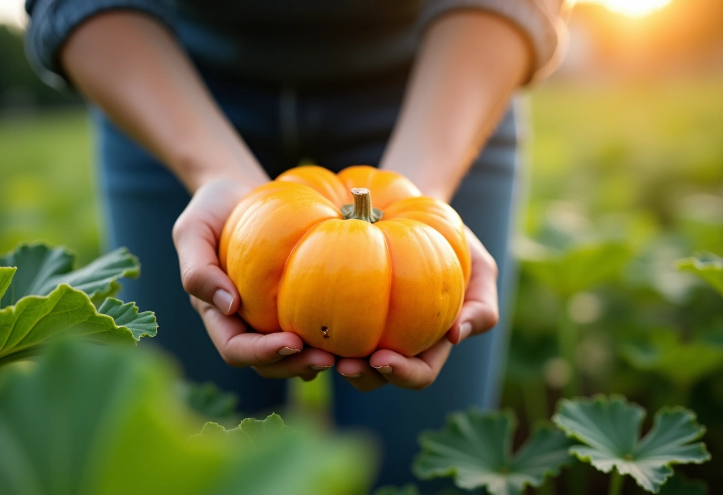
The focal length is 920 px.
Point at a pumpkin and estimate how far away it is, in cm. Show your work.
Position in the image: (346, 260)
Edges: (220, 239), (468, 280)
Span in the image = sqrt((468 - 220)^2 + (280 - 239)^2) = 251 px
Actual span: about 15.5 cm
Depth = focal length * actual span / span in the image = 920 * 15.5 / 251 = 56.8 cm
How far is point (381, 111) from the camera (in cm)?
81.4
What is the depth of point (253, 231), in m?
0.573
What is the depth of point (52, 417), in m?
0.393
